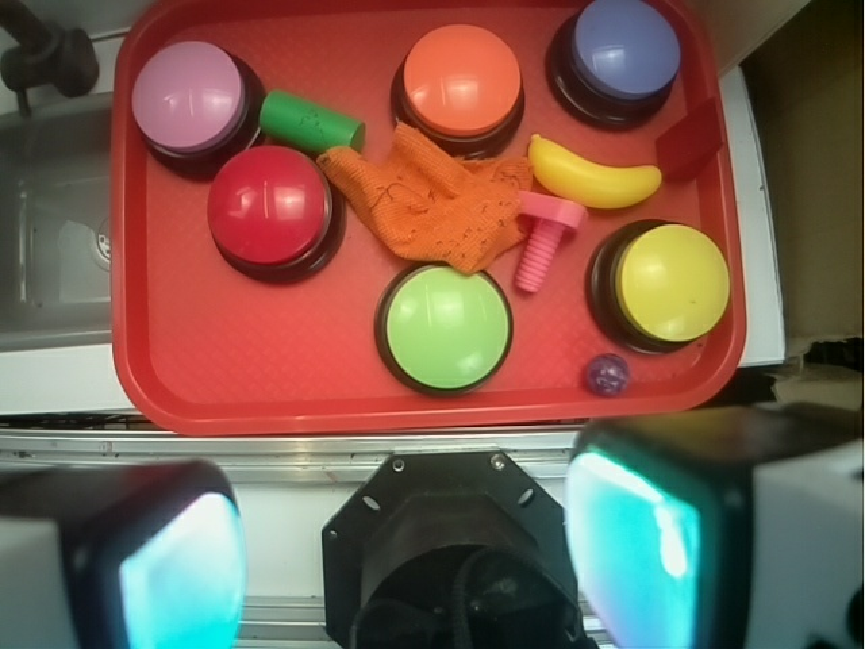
To help a person at the camera spot the pink button at [189, 100], should I tell them it's left or right of the pink screw toy at [546, 238]?
left

Were the wrist camera rolled upside down about its lens axis, would the pink button at [189, 100] show up to the left or right of the green button at [445, 326]?
right

